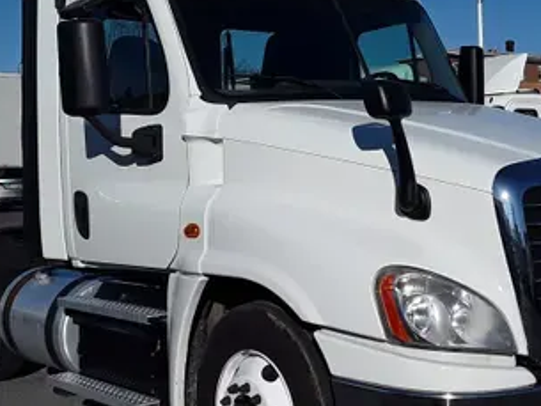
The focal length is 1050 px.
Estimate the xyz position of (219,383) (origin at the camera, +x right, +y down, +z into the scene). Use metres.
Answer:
(-0.24, 0.83, 4.88)

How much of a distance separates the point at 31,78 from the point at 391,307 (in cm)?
347

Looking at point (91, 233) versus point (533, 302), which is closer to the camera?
point (533, 302)

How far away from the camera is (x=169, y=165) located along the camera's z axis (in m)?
5.38

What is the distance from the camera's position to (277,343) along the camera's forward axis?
14.9 ft

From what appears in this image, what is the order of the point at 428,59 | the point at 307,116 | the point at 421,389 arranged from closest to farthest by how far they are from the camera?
1. the point at 421,389
2. the point at 307,116
3. the point at 428,59

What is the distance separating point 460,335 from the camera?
4.08 metres

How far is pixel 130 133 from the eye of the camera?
18.5ft

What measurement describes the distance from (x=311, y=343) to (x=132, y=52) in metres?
2.02

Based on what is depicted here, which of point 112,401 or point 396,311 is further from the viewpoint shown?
point 112,401

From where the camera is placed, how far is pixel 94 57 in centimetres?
510

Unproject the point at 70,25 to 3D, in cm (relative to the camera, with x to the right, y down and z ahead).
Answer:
(-96, -86, 509)

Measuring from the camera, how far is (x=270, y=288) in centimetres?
456

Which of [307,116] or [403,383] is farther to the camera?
[307,116]

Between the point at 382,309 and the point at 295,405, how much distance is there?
0.66 metres

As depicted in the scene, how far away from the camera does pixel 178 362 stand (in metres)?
5.09

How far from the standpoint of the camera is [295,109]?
5.08 m

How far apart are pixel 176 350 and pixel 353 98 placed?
1.58 m

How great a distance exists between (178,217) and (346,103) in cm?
102

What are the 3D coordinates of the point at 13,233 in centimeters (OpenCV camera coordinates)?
(-194, 23, 803)

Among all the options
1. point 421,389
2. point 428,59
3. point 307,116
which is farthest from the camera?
point 428,59

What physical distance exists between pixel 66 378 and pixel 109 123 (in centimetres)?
147

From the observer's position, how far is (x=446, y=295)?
162 inches
